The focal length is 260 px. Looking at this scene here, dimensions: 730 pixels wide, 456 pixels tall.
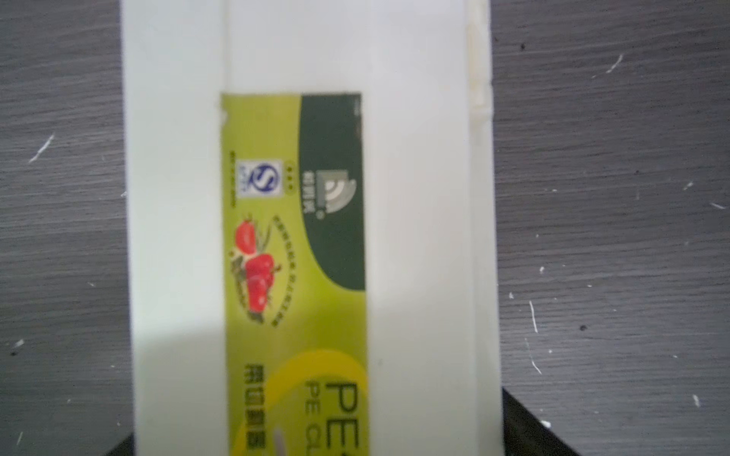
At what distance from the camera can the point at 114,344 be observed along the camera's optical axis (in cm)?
16.0

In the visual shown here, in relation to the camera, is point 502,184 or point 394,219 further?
point 502,184

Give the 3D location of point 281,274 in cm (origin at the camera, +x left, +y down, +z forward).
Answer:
(1.8, 1.0, 6.0)

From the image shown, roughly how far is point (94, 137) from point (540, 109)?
0.866 ft

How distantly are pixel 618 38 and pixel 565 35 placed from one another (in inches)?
1.05

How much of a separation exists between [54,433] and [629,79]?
1.289 ft

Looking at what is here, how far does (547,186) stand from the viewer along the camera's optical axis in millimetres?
137

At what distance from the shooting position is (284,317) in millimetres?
61

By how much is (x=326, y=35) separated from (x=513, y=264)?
0.444 feet

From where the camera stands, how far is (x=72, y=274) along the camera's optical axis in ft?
0.530

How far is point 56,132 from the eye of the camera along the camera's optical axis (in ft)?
0.530

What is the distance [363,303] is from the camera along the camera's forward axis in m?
0.062

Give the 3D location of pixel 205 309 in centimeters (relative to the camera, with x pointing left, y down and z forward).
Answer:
(3.6, 1.8, 6.1)

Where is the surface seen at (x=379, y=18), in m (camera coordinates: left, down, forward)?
(-0.005, -0.046, 0.060)

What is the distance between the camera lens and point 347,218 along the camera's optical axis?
0.061 metres

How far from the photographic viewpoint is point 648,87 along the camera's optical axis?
0.133 metres

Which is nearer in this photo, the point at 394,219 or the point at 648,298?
the point at 394,219

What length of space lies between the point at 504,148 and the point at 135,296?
0.164m

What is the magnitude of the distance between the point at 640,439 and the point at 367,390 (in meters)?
0.178

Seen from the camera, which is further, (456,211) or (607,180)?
(607,180)

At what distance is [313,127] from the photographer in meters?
0.060
